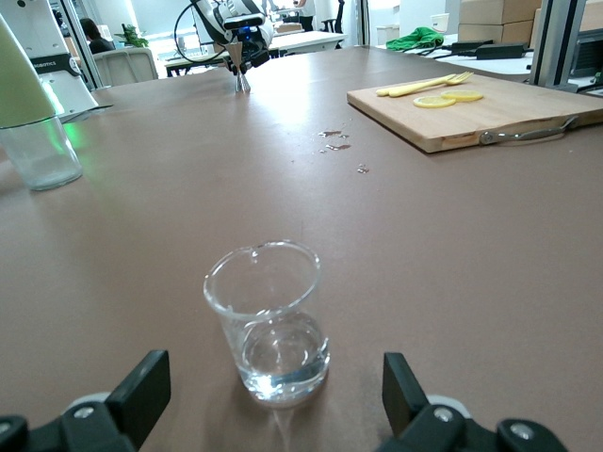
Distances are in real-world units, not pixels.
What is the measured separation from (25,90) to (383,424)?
0.521 metres

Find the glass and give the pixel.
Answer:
[269, 325]

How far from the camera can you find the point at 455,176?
0.342 m

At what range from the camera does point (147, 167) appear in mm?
497

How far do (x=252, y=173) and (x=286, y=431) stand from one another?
0.312 metres

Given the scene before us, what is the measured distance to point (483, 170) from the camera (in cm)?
34.6

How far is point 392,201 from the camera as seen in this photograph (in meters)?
0.315

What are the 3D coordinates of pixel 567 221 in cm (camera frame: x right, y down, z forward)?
(18.6, -0.4, 25.5)

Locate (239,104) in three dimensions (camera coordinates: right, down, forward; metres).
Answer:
(-0.141, -0.269, 0.798)

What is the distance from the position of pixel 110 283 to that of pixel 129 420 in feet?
0.571

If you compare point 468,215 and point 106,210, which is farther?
point 106,210

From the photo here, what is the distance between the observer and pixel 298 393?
162 mm

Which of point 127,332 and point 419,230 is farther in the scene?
point 419,230

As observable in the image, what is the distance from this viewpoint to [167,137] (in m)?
0.635

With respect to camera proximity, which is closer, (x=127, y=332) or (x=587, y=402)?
(x=587, y=402)

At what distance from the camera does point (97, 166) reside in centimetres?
53.5

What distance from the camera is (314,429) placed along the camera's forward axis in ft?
0.496

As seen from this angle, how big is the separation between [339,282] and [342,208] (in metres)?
0.101
